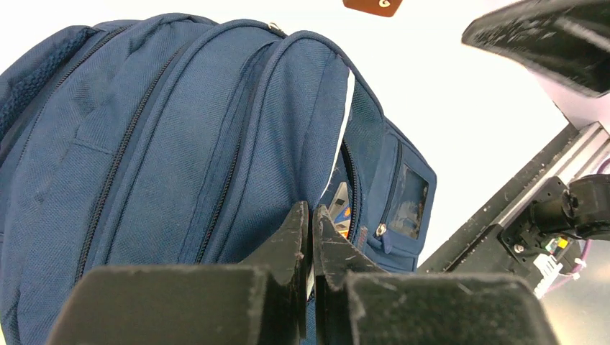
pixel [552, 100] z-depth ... 66.3 centimetres
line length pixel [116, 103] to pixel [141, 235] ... 7.3 centimetres
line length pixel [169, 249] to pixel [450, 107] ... 56.2 centimetres
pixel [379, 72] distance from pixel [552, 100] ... 41.5 centimetres
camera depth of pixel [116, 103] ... 16.3 centimetres
